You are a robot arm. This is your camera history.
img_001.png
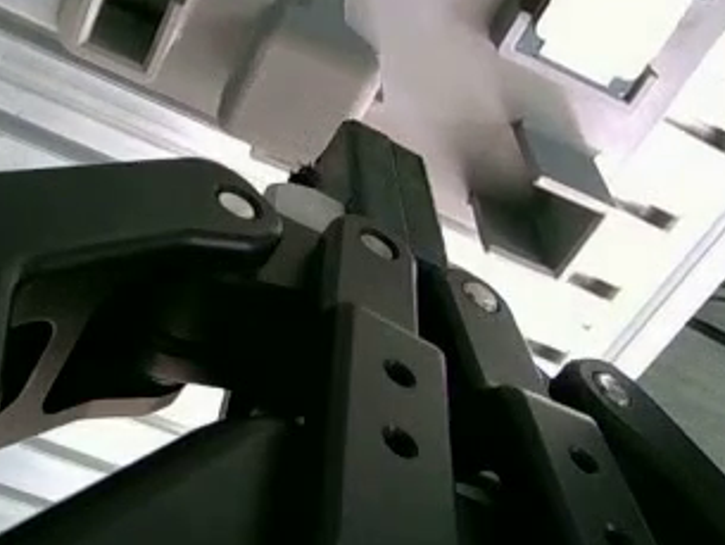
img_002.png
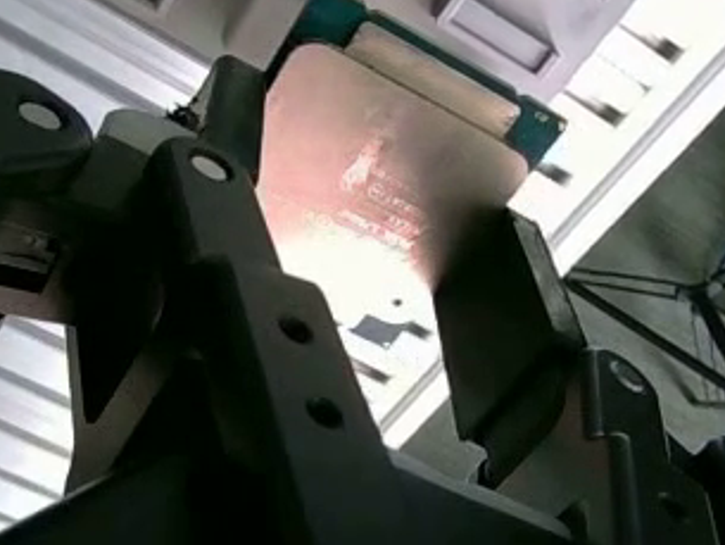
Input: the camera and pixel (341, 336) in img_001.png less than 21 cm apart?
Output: yes
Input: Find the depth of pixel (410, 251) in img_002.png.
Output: 15.3 cm
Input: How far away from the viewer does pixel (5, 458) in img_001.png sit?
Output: 45.8 cm
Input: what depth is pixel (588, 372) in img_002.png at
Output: 11.8 cm
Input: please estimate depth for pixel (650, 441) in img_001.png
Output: 11.3 cm
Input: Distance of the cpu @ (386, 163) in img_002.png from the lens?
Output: 14.4 cm
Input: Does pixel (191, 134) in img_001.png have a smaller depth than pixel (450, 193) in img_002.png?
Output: no
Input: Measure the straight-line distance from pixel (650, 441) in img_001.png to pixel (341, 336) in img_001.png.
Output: 4.2 cm
